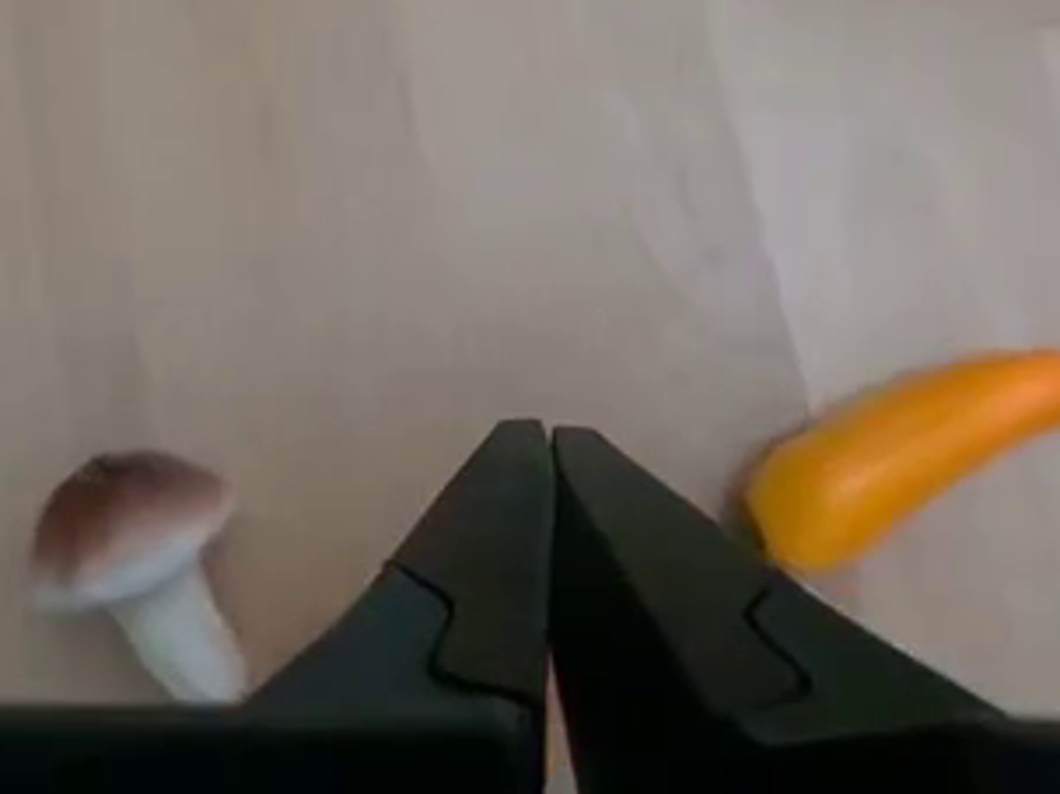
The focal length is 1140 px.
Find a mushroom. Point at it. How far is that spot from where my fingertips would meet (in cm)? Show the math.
Where the fingertips would meet: at (561, 470), depth ≈ 10.9 cm
Mushroom: at (138, 512), depth ≈ 14.3 cm
Ahead = object depth − fingertip depth = 14.3 − 10.9 = 3.4 cm
Right of the fingertips ≈ -5.0 cm
Down from the fingertips ≈ 1.1 cm
Straight-line distance = √(ahead² + right² + down²) = √(3.4² + (-5.0)² + 1.1²) = 6.1 cm
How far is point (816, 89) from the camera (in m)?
0.169
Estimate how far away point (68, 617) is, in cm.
16.4
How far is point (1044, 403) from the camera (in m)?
0.152
